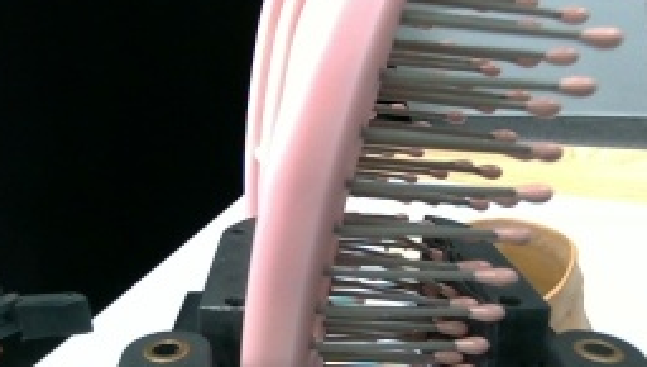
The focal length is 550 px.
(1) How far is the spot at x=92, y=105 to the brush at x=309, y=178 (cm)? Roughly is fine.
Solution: ~133cm.
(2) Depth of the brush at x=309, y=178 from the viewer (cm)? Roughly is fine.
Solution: ~6cm.
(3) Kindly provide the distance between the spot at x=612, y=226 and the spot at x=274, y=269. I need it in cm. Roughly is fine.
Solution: ~36cm.
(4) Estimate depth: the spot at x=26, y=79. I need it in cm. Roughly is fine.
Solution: ~115cm.
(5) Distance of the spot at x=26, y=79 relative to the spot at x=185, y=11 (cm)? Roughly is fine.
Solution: ~45cm.
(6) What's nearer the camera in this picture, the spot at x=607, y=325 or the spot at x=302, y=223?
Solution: The spot at x=302, y=223.
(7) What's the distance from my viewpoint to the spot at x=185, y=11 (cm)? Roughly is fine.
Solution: ~144cm.
